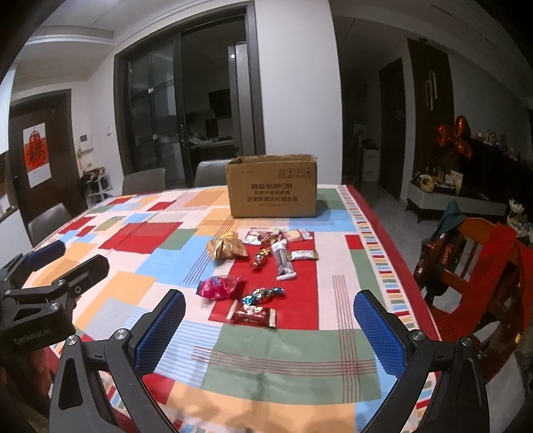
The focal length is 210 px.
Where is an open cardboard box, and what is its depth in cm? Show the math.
Position in the image: (271, 187)
Edge pixels: (227, 186), (317, 185)
Apparent span = √((317 − 227)² + (186 − 185)²) = 90 px
Physical span ≈ 23.0 cm
Depth = focal length × physical span ÷ apparent span = 210 × 23.0 ÷ 90 = 53.7 cm
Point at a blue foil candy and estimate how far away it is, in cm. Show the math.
Position in the image: (263, 295)
Edge pixels: (242, 302), (282, 288)
Apparent span = √((282 − 242)² + (302 − 288)²) = 42 px
Physical span ≈ 6.3 cm
Depth = focal length × physical span ÷ apparent span = 210 × 6.3 ÷ 42 = 31.5 cm
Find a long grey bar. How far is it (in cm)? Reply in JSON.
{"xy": [283, 263], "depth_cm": 35.5}
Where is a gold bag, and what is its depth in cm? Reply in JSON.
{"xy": [227, 250], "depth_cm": 38.9}
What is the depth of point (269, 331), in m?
0.251
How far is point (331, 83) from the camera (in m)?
1.181
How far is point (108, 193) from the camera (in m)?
1.757
